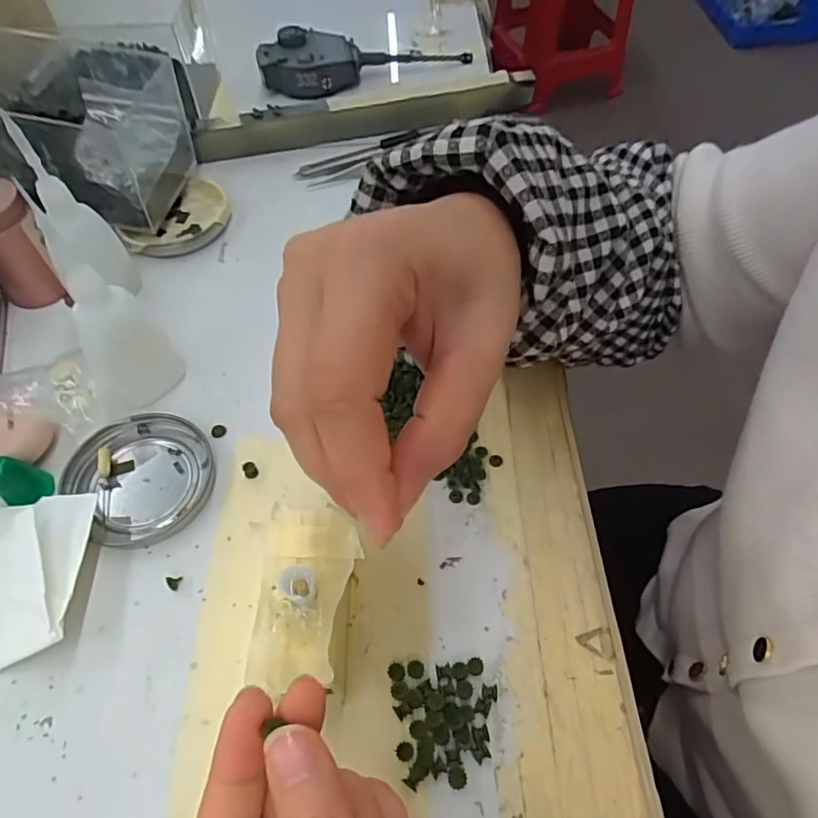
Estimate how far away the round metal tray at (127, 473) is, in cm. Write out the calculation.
Opposite edges: (58, 482), (214, 482)
True size ≈ 8.5 cm
Size in pixels = 214 - 58 = 156 px
Focal length ≈ 560 px
Distance from the camera = focal length · true size / size in pixels = 560 · 8.5 / 156 = 30.5 cm
